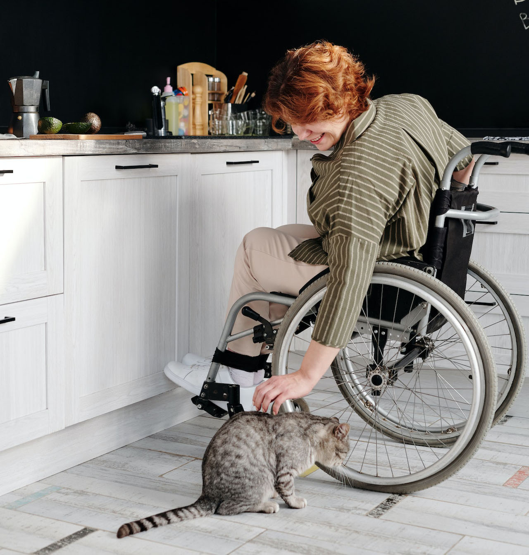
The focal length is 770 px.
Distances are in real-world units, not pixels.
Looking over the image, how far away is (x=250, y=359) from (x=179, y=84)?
1755 mm

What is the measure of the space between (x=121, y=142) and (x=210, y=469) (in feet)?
3.09

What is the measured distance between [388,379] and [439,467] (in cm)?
24

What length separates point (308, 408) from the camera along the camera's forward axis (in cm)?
212

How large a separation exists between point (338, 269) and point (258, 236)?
42cm

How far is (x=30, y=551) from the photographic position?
5.48ft

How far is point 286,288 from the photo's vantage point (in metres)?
2.10

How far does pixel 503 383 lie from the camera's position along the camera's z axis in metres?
2.86

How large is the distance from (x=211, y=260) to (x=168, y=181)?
14.6 inches

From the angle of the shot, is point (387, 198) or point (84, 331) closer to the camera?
point (387, 198)

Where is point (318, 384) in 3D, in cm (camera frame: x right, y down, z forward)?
(21, 42, 302)

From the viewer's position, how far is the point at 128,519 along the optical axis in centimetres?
184

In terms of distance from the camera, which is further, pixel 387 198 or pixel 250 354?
pixel 250 354

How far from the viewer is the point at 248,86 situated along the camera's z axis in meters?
3.84

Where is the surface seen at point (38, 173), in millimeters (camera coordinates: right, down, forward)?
(-571, -264, 1938)

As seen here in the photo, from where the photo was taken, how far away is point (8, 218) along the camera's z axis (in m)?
1.88

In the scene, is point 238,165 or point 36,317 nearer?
point 36,317

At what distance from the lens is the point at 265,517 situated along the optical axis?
6.01 ft

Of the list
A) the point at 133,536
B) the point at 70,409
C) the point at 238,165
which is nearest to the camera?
the point at 133,536

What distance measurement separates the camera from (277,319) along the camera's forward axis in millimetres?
2156

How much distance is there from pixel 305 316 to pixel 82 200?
68cm

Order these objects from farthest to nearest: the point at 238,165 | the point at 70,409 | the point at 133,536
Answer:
the point at 238,165 → the point at 70,409 → the point at 133,536

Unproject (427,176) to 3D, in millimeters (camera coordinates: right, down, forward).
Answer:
(399, -247, 1877)
